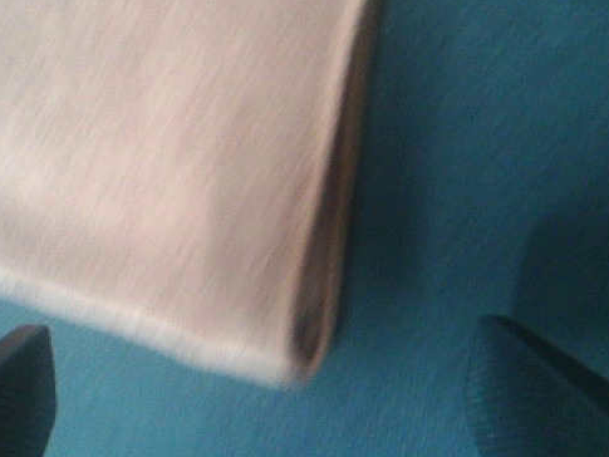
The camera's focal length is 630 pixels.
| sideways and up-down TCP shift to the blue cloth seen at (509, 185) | 50 millimeters to the right, then 31 millimeters up. |
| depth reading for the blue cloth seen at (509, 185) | 125 millimeters. |
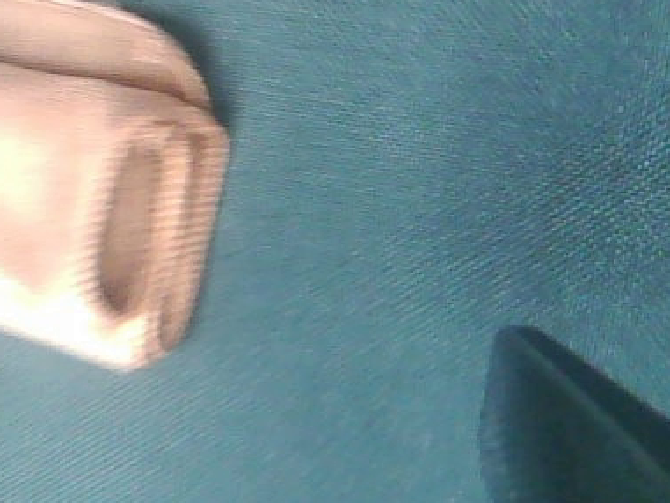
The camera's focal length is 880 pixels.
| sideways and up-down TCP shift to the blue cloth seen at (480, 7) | 69 millimeters to the right, then 29 millimeters up. |
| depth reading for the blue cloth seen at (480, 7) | 233 millimeters. |
